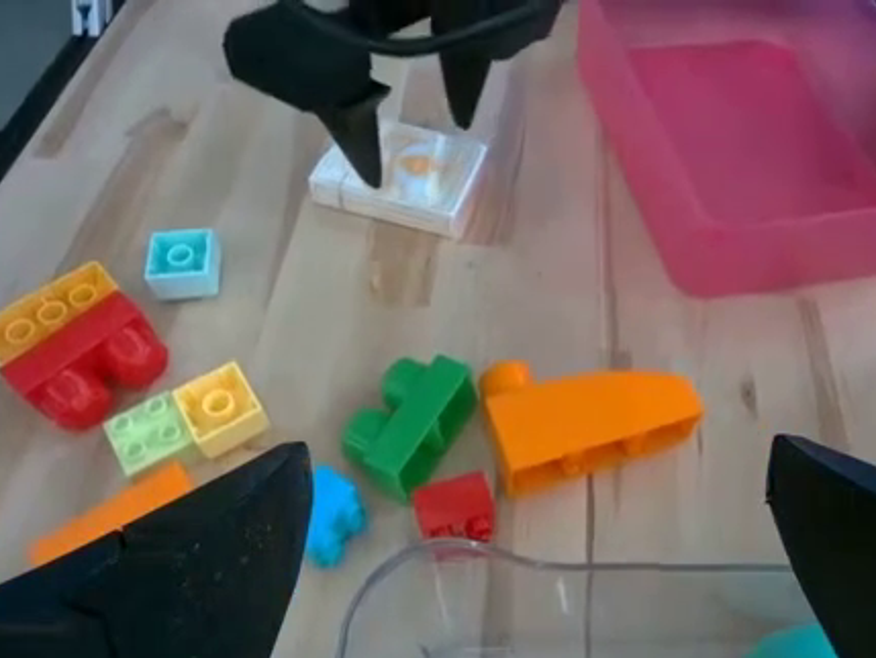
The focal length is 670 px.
Q: Working rightmost-first in the camera view, which should be grasped before the other, the orange wedge-shaped plastic block at pixel <574, 426> or the green plastic block at pixel <150, 436>?
A: the orange wedge-shaped plastic block
Q: Suppose I mirror this picture across its horizontal axis. Would the pink plastic tray at pixel <815, 166> then appear on the right or left?
A: right
Q: To place a caption next to the small red plastic block at pixel <103, 350> outside the gap between the small red plastic block at pixel <103, 350> and the gripper, should it sit to the right or left of the small red plastic block at pixel <103, 350>?
A: left
Q: Gripper yanks the small red plastic block at pixel <103, 350> sideways, camera view: which way does it go, left or right?
A: right
Q: Leave the leftmost of the two items and take the other. Which one gets taken, the orange wedge-shaped plastic block at pixel <574, 426> or the green plastic block at pixel <150, 436>?
A: the orange wedge-shaped plastic block
